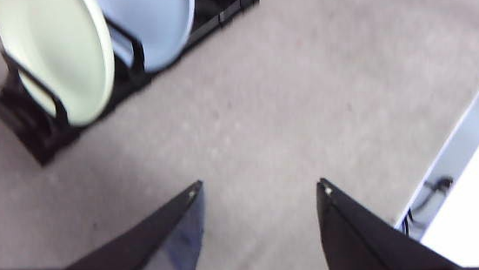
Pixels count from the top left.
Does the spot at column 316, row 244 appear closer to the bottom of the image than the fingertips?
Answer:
yes
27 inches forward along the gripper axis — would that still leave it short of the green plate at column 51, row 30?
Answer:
no
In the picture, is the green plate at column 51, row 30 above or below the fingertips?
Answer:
above
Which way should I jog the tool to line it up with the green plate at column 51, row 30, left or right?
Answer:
left
